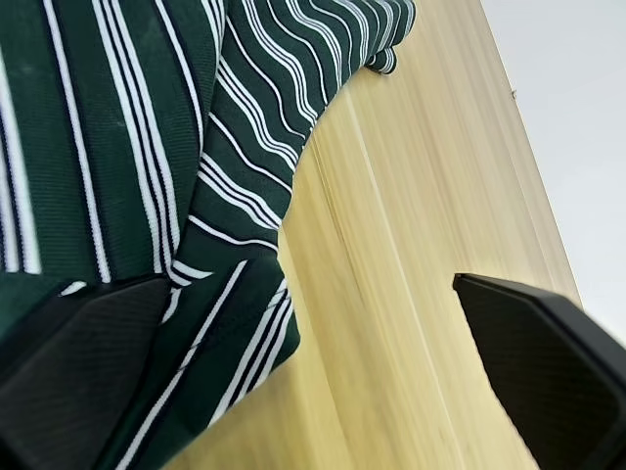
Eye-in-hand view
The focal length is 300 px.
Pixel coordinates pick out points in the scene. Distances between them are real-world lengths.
straight-line distance the spot at column 175, row 387 to the spot at column 84, row 286 - 3.7 centimeters
the sleeve cloth located at column 116, row 147 z distance from camera - 8.5 centimeters
sensor-to-spot at column 84, row 286 distance - 7.1 centimeters
the spot at column 39, row 101 depth estimate - 7.4 centimeters
which nearer the spot at column 98, row 326 or the spot at column 175, row 387 - the spot at column 98, row 326
the spot at column 94, row 172 range from camera - 8.1 centimeters
the spot at column 32, row 142 distance to camera - 7.2 centimeters
